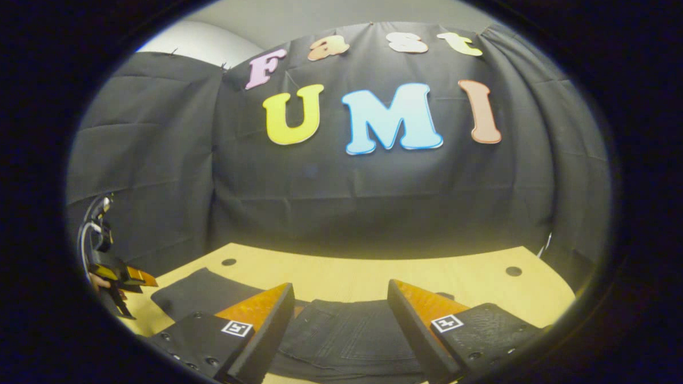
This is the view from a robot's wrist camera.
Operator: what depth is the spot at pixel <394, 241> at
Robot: 0.65 meters
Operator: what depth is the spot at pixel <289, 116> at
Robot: 0.76 meters
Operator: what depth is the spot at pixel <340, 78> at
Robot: 0.67 meters
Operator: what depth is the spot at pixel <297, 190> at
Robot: 0.77 meters
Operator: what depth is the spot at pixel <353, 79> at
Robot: 0.65 meters
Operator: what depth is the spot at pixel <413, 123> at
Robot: 0.59 meters
